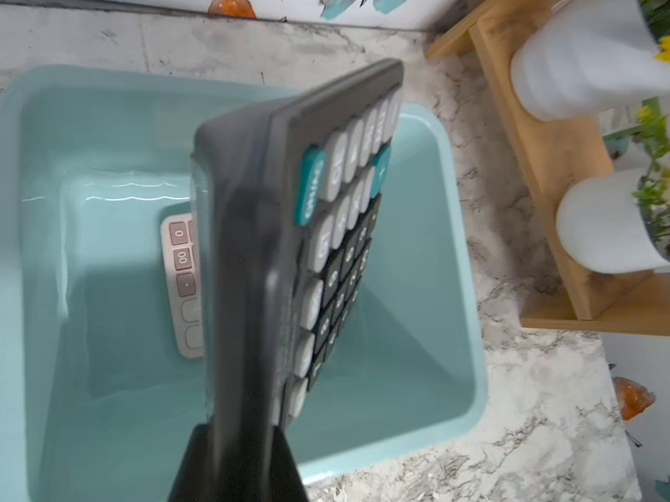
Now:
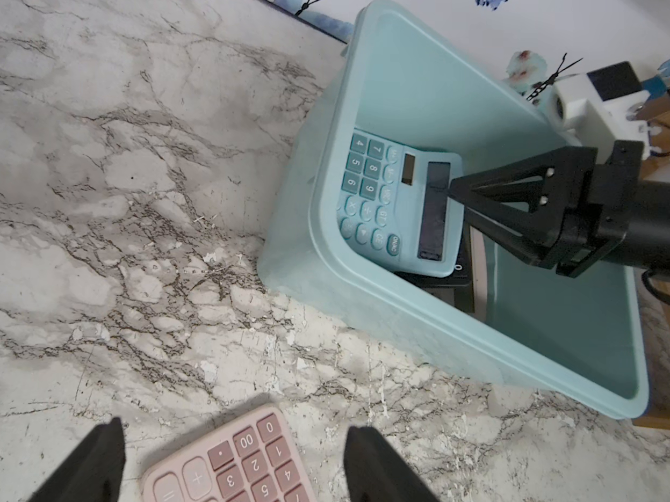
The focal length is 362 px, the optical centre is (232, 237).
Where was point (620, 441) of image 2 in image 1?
[508, 351]
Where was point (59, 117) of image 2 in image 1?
out of view
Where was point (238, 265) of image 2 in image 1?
hidden
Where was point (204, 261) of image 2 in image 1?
out of view
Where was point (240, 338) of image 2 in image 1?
hidden
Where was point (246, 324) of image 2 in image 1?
hidden
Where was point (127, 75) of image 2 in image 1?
out of view
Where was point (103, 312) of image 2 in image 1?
out of view
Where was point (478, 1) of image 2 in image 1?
out of view
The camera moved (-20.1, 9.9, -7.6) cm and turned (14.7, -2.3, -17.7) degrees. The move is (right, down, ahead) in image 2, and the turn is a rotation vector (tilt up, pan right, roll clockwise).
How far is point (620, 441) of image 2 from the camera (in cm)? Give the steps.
In image 1: (508, 351)
Lens distortion: small, but non-square pixels can throw off triangulation
Estimated depth ≈ 45.5 cm
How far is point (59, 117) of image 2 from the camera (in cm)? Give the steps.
In image 1: out of view, so can't triangulate
Estimated depth ≈ 30.4 cm
